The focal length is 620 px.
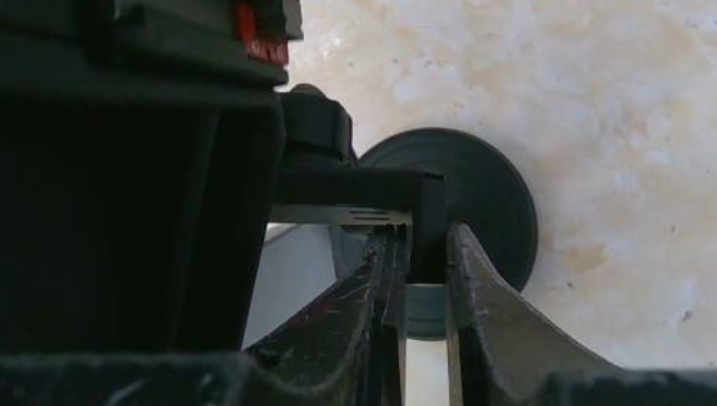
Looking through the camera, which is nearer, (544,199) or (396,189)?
(396,189)

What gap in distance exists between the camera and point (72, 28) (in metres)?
0.06

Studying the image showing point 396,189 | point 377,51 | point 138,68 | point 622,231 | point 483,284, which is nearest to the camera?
point 138,68

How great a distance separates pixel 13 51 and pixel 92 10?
1.2 centimetres

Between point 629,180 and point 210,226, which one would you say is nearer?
point 210,226

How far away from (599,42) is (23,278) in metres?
0.32

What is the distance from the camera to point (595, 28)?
329 mm

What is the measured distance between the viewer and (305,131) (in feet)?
0.48

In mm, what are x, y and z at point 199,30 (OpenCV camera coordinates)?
(-20, -22, 80)

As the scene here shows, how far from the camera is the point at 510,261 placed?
1.037 feet

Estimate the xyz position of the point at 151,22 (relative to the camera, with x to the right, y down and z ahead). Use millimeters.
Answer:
(-22, -20, 70)

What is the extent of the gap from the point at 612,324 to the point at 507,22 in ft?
0.57

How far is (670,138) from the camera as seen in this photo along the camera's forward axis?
312 mm

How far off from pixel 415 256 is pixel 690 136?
0.24 meters

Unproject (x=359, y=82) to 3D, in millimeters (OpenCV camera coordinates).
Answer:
(1, -70, 360)

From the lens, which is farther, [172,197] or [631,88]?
[631,88]

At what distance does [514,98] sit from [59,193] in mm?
292

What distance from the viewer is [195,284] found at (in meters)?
0.11

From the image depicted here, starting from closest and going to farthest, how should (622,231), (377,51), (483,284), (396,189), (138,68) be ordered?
(138,68) < (483,284) < (396,189) < (622,231) < (377,51)

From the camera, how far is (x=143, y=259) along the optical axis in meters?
0.09

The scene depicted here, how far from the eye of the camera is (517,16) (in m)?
0.34

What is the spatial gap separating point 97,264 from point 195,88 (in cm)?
2.6

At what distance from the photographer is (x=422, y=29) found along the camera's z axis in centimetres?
35.4
